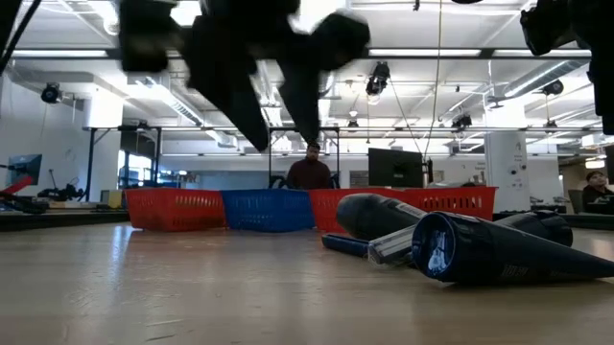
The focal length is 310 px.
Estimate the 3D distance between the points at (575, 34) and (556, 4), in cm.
4.8
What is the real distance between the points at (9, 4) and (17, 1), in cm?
1.0
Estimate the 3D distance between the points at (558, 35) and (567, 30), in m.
0.009
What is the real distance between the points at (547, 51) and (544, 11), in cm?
6.5
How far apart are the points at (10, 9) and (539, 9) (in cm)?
58.2
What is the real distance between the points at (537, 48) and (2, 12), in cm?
61.2
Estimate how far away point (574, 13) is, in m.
0.252
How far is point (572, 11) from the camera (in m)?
0.249
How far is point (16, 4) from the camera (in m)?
0.375
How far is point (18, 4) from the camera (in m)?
0.376
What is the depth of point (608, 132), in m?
0.312
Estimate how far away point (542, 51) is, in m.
0.348
